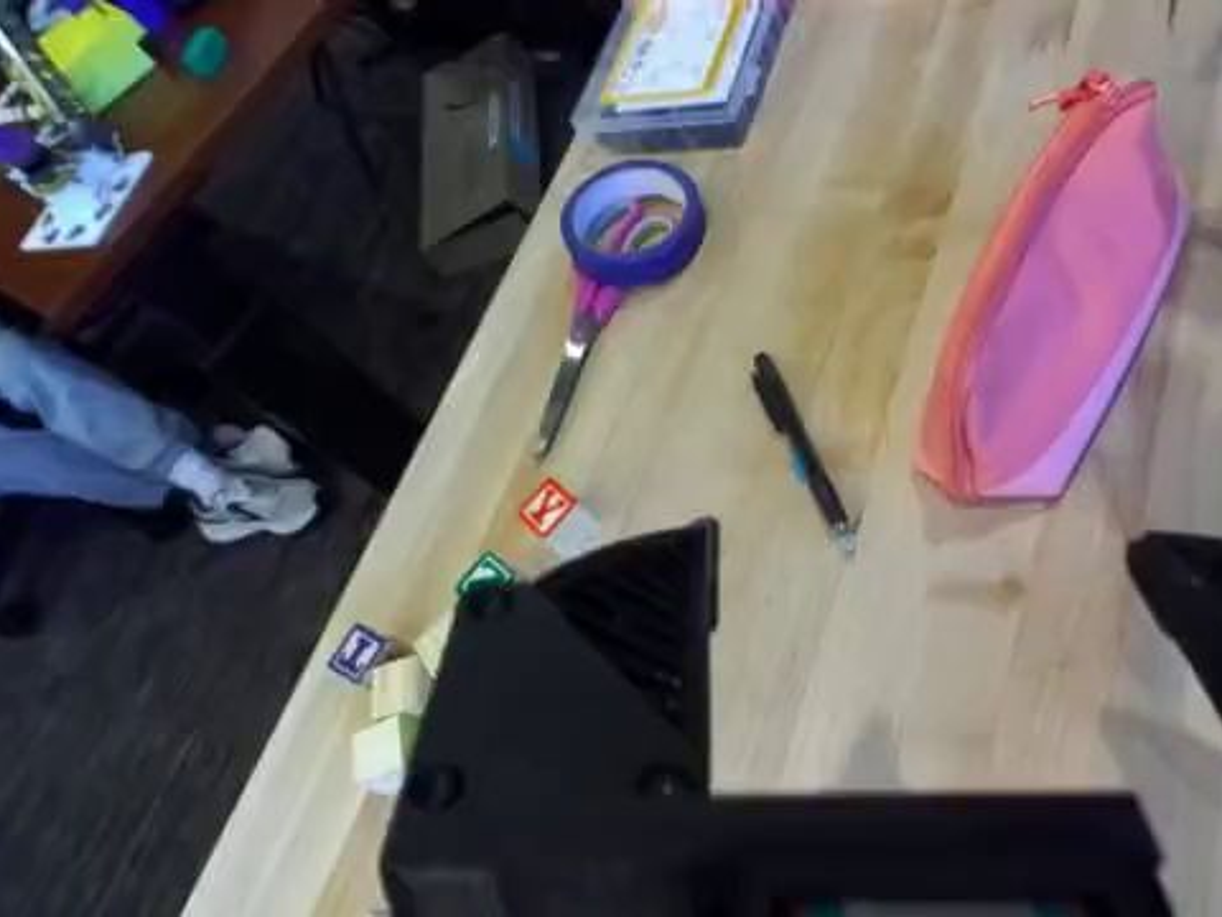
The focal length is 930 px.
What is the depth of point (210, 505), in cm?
172.7
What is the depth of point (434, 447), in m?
0.63
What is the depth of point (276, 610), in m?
1.81
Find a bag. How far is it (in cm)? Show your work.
Position in the image: (1055, 294)
Edges: (973, 503), (1154, 85)
Size in pixels = √((1154 - 973)² + (503 - 85)²) = 456 px
Physical size ≈ 22.5 cm
Depth = focal length × physical size / size in pixels = 930 × 22.5 / 456 = 45.9 cm
